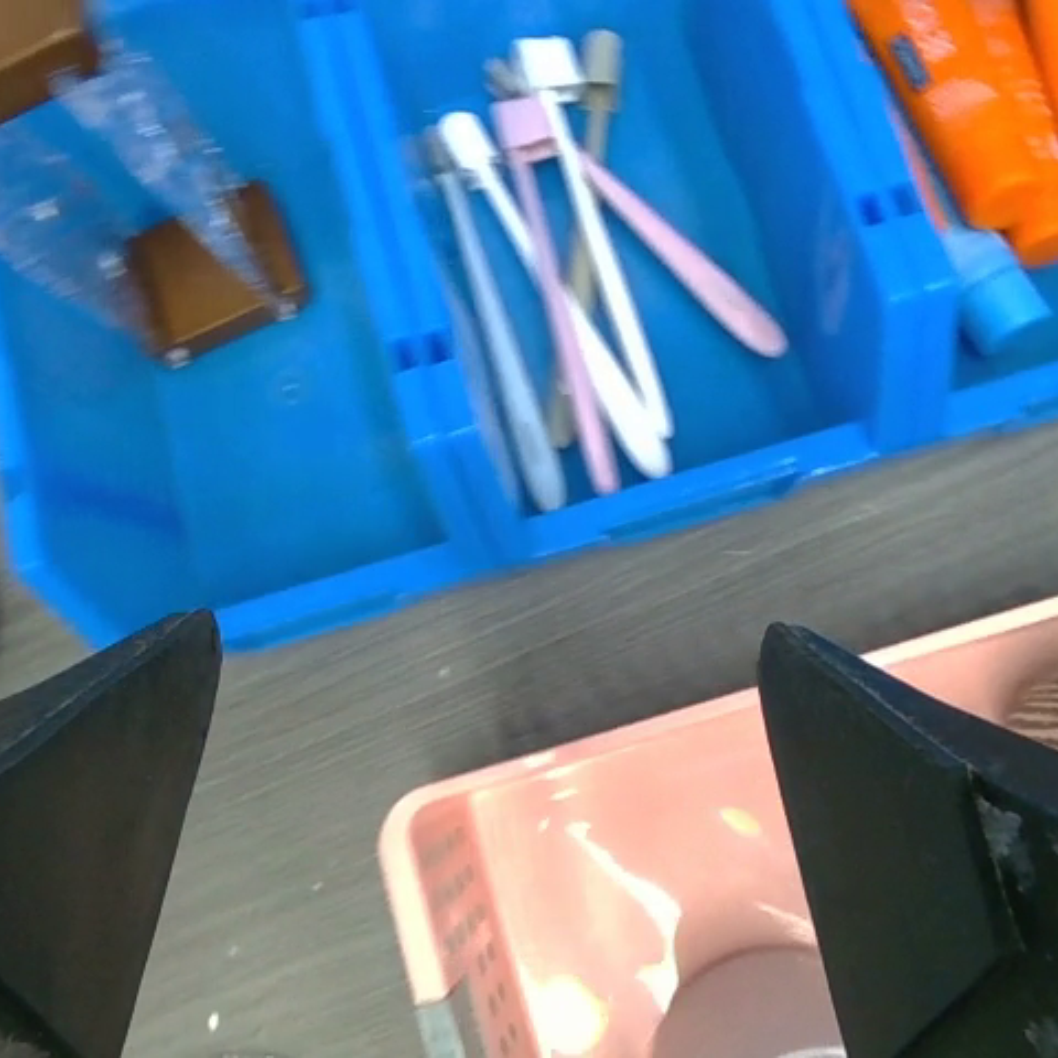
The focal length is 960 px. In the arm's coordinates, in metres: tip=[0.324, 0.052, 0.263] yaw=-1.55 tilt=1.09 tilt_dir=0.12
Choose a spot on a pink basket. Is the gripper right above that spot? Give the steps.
Pink basket: at (587, 865)
Where the gripper would land: (598, 690)
Error right in the image ≈ -0.005 m
Error up in the image ≈ -0.069 m
Image right, in the arm's axes = (cos(yaw), sin(yaw)) = (cos(-1.55), sin(-1.55)) = (0.021, -1.000)
Image up, in the arm's axes = (-sin(yaw), cos(yaw)) = (1.000, 0.021)
Move = error right × image right + error up × image up = -0.005 × (0.021, -1.000) + (-0.069) × (1.000, 0.021) = (-0.069, 0.004) m
Goal = tip + move = (0.324, 0.052) + (-0.069, 0.004) = (0.255, 0.056) m
Distance to move = √((-0.069)² + 0.004²) = 0.069 m
Lined up (within 0.02 m)? 0.069 ≥ 0.02, so no
